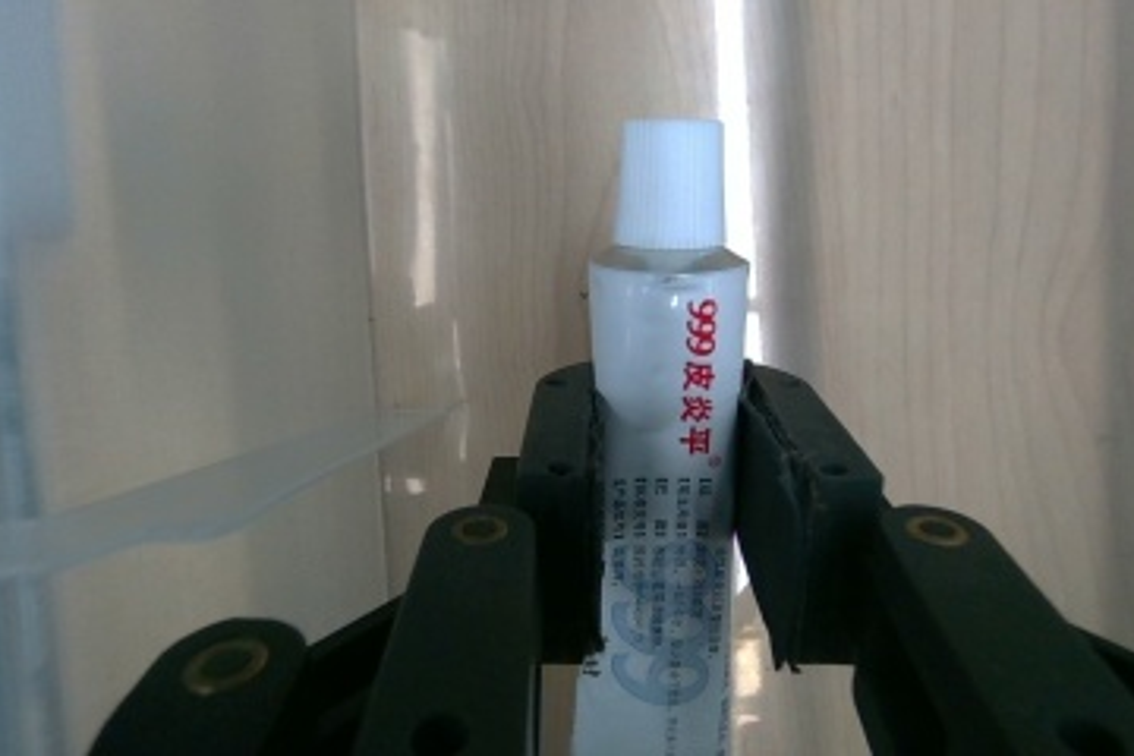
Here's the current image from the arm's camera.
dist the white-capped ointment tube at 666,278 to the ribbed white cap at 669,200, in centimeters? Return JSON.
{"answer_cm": 1.1}
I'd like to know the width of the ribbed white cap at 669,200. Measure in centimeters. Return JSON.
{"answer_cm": 1.3}
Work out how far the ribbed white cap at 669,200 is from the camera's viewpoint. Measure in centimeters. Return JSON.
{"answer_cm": 8.9}
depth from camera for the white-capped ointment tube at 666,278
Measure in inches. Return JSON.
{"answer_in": 3.4}
